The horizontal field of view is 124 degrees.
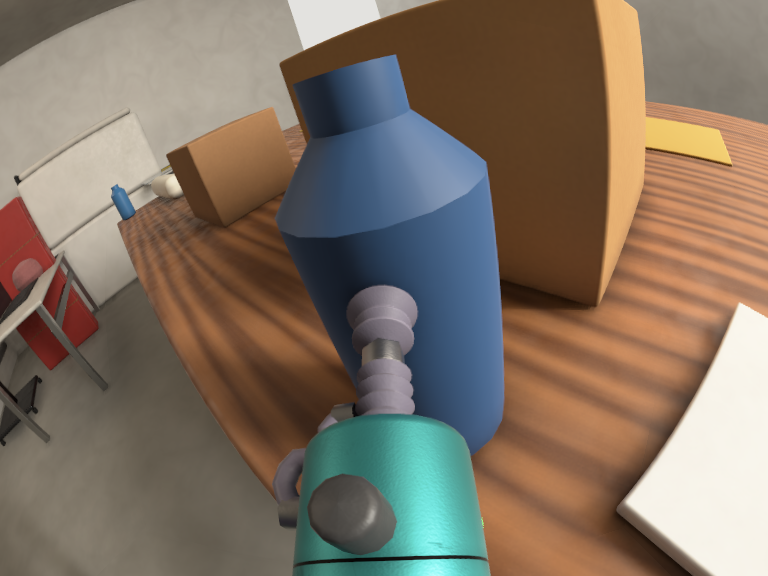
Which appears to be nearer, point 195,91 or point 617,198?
point 617,198

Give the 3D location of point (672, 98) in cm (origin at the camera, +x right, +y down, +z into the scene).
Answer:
(397.3, -261.0, 324.0)

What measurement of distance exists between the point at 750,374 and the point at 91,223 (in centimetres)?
416.3

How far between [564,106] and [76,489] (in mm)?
2318

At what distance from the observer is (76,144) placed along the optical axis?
93.85 inches

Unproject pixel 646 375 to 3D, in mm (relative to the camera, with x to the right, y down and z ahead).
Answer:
(194, 65, 207)

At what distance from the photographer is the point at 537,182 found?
0.810ft

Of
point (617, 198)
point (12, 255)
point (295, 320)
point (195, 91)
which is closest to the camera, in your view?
point (617, 198)

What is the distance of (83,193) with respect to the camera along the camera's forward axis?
2.58 metres

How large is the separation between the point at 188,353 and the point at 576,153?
1.445 feet

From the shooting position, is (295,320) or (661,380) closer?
(661,380)

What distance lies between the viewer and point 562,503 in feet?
0.53

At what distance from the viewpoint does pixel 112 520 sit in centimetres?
100.7

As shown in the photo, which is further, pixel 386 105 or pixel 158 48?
pixel 158 48

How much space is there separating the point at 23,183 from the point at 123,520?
3.29m

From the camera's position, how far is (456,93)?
246mm

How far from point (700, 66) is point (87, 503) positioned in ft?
23.13

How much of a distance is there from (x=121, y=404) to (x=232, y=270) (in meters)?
1.87

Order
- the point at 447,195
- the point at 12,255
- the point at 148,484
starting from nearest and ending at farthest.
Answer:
1. the point at 447,195
2. the point at 148,484
3. the point at 12,255

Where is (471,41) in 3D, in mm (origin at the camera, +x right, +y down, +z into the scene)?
(63, -178, 208)

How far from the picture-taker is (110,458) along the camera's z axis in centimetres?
130.6

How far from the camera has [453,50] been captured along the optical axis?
0.729 feet

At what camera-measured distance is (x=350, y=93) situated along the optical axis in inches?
4.06
